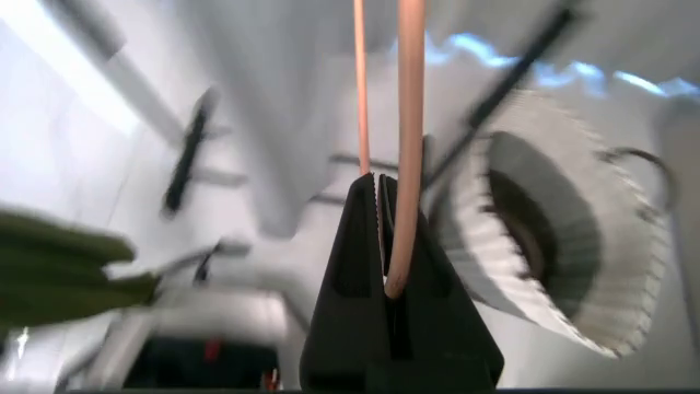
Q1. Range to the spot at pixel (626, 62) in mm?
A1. around 1275 mm

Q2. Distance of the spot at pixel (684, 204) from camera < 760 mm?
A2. nope

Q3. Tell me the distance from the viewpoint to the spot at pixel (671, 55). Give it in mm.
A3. around 1240 mm

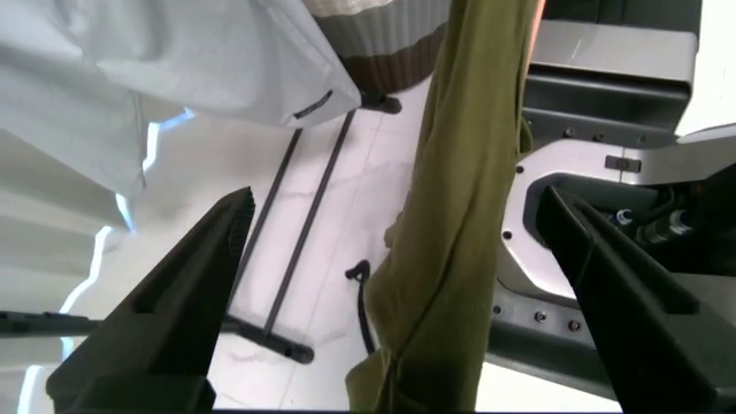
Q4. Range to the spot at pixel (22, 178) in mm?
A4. around 941 mm

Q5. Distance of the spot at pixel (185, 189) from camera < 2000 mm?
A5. yep

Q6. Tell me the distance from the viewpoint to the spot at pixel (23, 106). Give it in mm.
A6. around 544 mm

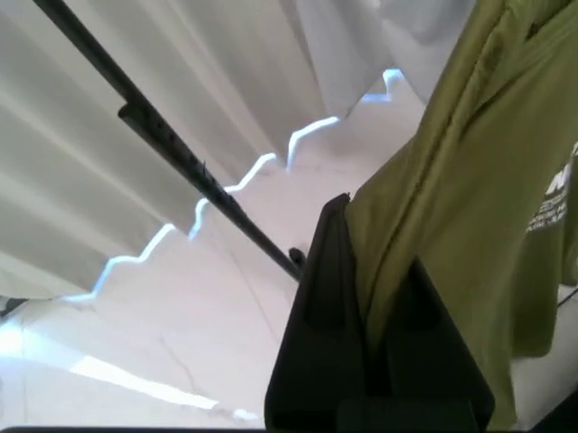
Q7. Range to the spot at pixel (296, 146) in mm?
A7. around 1419 mm

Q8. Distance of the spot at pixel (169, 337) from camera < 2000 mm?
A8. yep

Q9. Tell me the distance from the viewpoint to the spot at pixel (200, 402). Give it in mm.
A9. around 1056 mm

